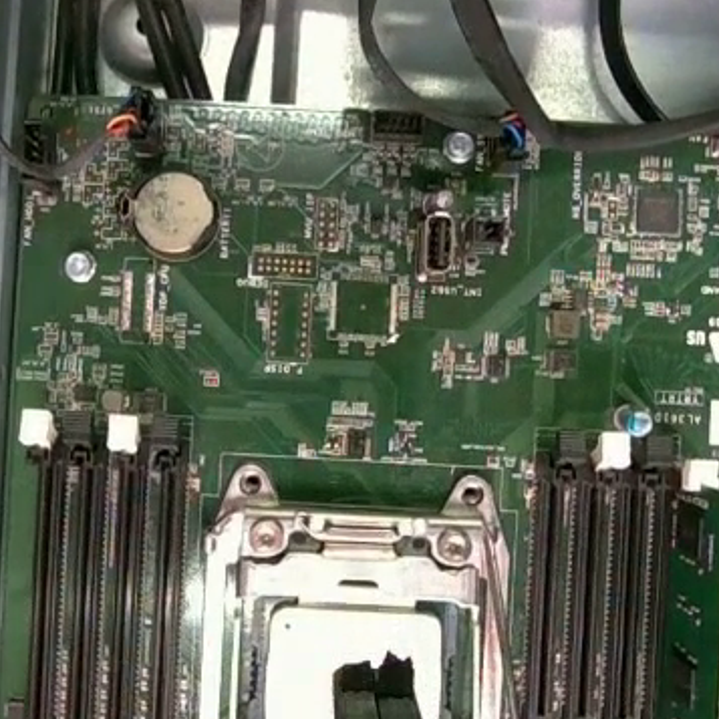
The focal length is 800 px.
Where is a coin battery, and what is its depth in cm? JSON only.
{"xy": [172, 210], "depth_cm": 19.6}
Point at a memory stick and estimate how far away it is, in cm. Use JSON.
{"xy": [697, 627], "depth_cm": 17.9}
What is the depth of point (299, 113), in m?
0.203
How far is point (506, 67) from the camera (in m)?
0.159
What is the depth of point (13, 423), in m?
0.201
